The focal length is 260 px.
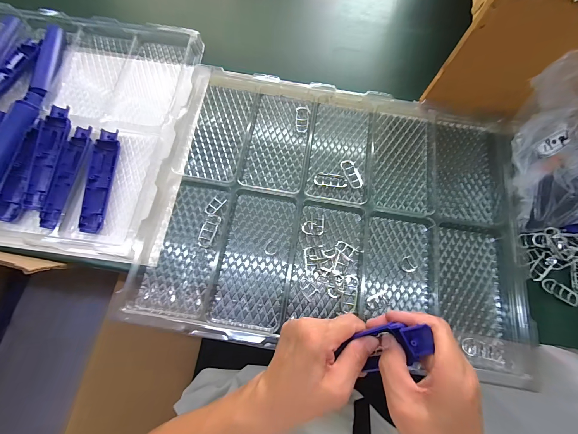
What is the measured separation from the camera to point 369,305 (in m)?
0.371

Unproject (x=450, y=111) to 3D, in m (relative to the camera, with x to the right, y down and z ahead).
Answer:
(0.297, -0.195, 0.482)

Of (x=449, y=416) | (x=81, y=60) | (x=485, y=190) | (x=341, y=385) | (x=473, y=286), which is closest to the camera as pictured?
(x=449, y=416)

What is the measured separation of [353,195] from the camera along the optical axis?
16.74 inches

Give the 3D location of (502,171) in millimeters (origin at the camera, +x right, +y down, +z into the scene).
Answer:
(354, -75, 435)

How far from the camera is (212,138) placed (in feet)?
1.472

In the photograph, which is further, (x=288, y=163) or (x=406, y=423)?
(x=288, y=163)

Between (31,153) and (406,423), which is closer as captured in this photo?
(406,423)

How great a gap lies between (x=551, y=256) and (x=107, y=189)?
2.251 ft

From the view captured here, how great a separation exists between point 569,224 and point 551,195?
0.055 meters

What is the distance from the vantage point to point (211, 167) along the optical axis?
1.420 feet

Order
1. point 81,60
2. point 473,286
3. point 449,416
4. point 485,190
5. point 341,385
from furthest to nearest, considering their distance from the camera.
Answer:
point 81,60 → point 485,190 → point 473,286 → point 341,385 → point 449,416

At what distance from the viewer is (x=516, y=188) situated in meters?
0.407

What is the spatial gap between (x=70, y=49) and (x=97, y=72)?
0.265 ft

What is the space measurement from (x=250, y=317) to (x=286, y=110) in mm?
354

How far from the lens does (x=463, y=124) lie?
1.569ft

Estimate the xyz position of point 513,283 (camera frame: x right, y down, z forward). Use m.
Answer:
(0.317, 0.094, 0.371)

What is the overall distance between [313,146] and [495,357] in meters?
0.404

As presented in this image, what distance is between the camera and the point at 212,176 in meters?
0.426

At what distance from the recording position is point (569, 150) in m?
0.410

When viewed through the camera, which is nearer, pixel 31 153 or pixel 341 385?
pixel 341 385

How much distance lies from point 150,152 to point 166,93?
0.120 metres

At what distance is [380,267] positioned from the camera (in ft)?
1.296
